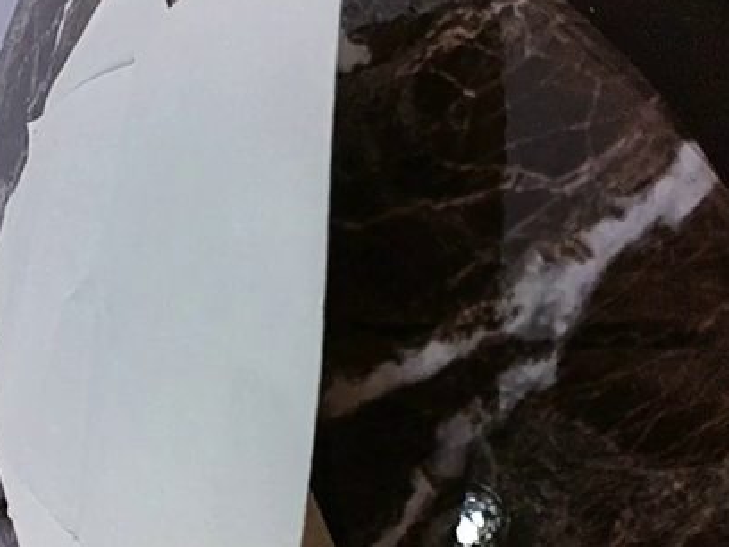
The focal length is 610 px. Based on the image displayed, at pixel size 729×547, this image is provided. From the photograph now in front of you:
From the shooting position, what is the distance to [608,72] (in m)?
0.071

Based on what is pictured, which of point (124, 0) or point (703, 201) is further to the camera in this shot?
point (124, 0)

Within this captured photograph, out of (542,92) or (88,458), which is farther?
(88,458)

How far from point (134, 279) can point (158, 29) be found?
66 mm

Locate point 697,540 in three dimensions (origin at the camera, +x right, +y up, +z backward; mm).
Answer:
(40, -29, -59)

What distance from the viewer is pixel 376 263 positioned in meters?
0.096

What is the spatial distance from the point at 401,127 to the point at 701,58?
4.6 cm

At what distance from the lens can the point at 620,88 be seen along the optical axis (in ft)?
0.230

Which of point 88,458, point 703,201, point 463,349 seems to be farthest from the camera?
point 88,458

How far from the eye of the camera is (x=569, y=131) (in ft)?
0.246

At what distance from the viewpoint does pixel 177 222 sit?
0.427 feet

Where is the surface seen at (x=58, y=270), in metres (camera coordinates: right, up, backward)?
(-0.100, 0.002, -0.184)

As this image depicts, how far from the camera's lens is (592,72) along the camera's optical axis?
0.238 ft

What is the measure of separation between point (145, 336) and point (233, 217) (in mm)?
43

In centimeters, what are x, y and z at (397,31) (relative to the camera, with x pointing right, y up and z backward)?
(0.6, 3.9, -9.5)

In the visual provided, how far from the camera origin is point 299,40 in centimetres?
10.5

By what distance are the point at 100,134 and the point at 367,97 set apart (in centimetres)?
10.1

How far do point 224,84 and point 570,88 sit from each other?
73mm

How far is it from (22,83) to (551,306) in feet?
0.865

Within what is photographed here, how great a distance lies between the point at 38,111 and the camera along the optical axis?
22.1 cm

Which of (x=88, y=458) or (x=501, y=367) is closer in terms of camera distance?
(x=501, y=367)

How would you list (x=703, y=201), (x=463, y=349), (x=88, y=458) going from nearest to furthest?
(x=703, y=201) → (x=463, y=349) → (x=88, y=458)

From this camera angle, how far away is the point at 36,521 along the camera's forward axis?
19.8 centimetres
